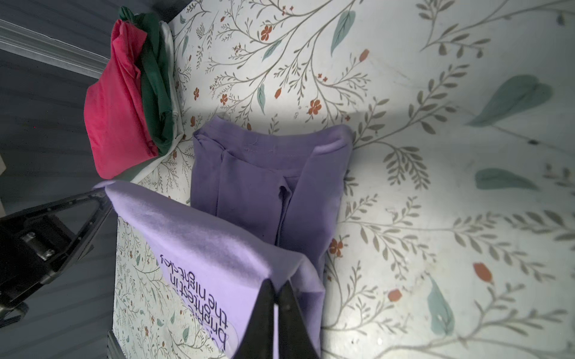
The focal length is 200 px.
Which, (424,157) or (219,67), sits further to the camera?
(219,67)

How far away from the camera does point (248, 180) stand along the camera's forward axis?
218 mm

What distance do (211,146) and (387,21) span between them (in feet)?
0.702

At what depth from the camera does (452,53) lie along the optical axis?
12.1 centimetres

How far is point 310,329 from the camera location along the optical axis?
0.161 meters

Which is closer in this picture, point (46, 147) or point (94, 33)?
point (94, 33)

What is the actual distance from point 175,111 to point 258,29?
7.20 inches

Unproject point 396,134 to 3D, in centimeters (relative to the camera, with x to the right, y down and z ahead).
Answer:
(8.2, -2.6, 13.9)

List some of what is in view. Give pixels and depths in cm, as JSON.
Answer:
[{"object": "dark green t-shirt", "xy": [156, 84], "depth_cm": 31.3}, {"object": "shirt", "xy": [267, 174], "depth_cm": 20.3}]

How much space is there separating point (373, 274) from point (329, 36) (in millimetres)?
183

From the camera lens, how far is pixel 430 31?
0.128 meters

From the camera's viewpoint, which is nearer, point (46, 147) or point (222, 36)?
point (222, 36)

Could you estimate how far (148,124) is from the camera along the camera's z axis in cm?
30.2

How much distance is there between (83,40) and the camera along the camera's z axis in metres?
0.485

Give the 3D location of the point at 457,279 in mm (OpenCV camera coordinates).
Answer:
(106, 58, 118)

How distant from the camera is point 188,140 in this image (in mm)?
322

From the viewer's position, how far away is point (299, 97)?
0.191m

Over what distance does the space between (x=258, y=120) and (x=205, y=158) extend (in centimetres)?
9.6
